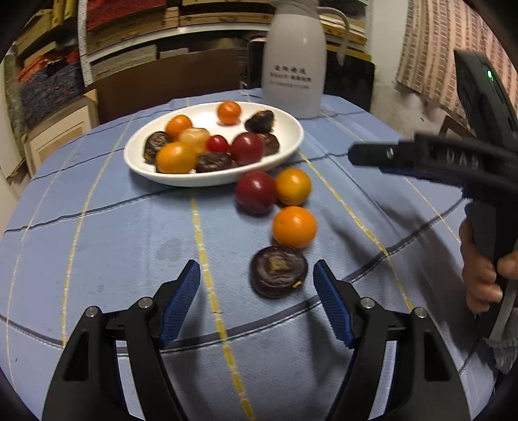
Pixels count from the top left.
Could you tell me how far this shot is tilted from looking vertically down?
approximately 43°
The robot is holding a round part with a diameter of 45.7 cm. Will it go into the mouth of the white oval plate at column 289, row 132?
no
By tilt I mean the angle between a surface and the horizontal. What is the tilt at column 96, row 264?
approximately 0°
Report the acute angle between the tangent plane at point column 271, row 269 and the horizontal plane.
approximately 3°
